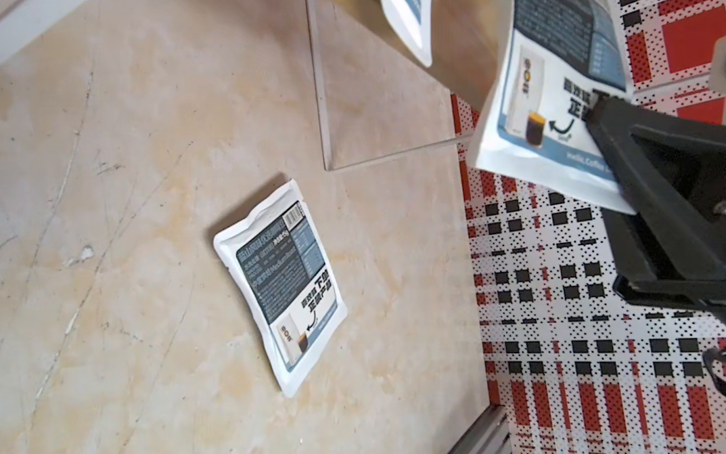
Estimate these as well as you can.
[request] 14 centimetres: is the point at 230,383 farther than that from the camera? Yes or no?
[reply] yes
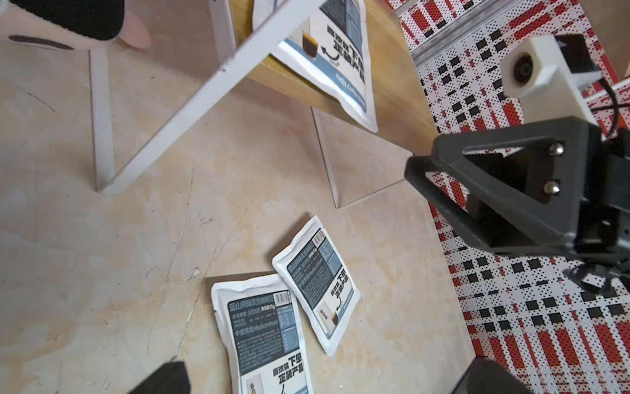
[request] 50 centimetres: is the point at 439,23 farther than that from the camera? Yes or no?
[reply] yes
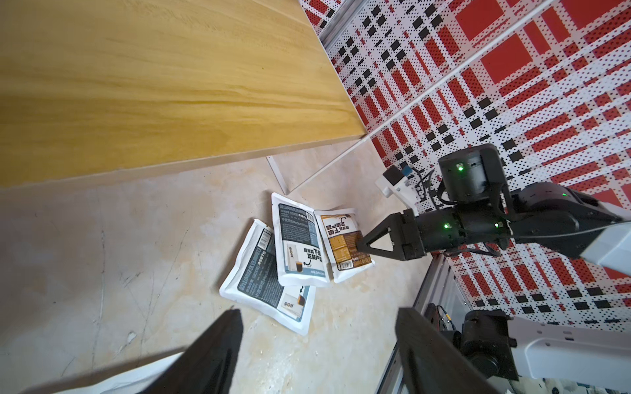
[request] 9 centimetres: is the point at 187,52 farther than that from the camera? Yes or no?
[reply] yes
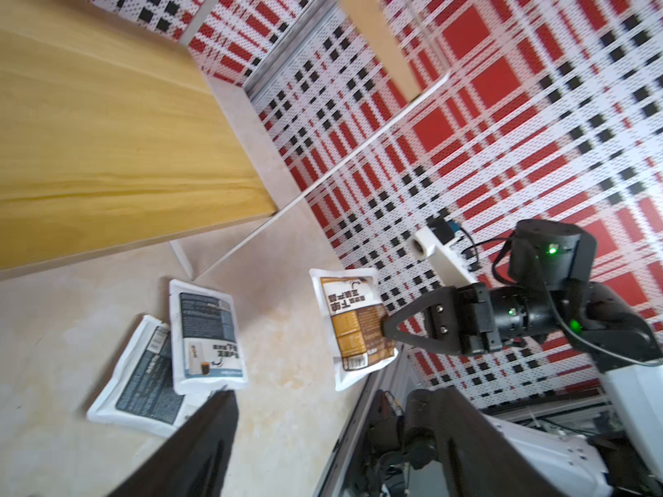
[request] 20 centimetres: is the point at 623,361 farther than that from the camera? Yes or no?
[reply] yes
